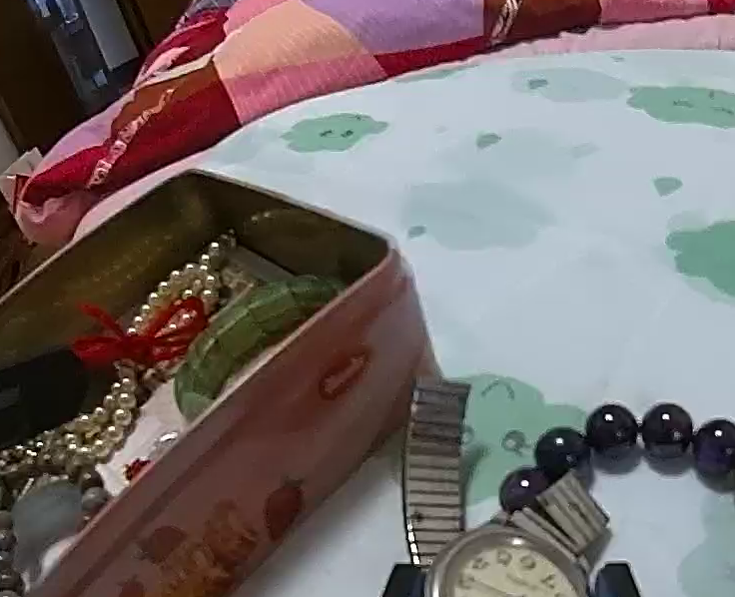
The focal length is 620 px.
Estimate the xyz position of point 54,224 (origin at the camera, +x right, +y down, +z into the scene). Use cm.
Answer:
(-50.2, -13.9, 88.6)

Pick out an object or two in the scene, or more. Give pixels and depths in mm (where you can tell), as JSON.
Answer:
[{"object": "open pink tin", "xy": [204, 555], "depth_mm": 136}, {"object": "dark purple bead bracelet", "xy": [726, 473]}]

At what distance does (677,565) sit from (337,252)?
133 millimetres

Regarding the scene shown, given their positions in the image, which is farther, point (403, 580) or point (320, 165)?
point (320, 165)

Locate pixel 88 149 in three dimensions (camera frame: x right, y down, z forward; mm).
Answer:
(-436, -245, 863)

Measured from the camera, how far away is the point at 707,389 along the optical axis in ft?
0.474

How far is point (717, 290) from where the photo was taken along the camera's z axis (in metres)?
0.170

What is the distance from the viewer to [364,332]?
6.02 inches

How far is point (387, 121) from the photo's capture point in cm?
32.8

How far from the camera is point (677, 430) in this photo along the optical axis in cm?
13.1

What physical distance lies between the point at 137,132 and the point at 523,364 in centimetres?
82.9

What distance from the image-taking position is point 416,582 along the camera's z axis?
10.3 centimetres

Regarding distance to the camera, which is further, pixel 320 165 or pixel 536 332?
pixel 320 165

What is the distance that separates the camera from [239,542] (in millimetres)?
143

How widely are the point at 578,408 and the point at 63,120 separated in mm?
4087

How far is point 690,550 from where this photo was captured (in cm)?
11.5

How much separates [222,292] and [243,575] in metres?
0.131

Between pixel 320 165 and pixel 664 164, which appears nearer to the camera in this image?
pixel 664 164
